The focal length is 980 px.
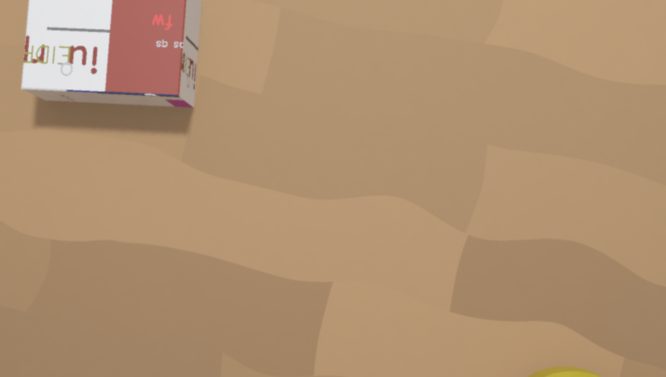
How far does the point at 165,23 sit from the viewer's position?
0.526 m

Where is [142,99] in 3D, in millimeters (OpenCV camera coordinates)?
(-105, -49, 540)

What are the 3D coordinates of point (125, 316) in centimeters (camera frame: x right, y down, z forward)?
(-11.7, 7.2, 55.2)

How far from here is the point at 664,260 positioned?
1.747ft

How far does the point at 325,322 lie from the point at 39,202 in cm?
17.8

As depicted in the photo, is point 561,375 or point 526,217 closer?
point 561,375

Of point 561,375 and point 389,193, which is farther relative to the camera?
point 389,193

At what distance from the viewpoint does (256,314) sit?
1.794ft

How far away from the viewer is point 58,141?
0.564 m

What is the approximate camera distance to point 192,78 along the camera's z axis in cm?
55.2

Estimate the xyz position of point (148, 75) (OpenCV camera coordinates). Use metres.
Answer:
(-0.099, -0.060, 0.524)

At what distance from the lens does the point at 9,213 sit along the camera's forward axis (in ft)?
1.845

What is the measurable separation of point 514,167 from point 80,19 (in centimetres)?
25.1

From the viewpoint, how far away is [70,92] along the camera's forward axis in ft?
1.742

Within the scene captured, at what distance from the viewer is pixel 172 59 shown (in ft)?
1.719

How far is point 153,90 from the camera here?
52.3cm

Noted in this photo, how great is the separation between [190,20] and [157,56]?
30 millimetres

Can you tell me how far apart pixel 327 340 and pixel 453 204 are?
0.337ft

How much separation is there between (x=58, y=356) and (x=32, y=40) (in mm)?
176

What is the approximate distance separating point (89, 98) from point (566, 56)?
26.8 cm
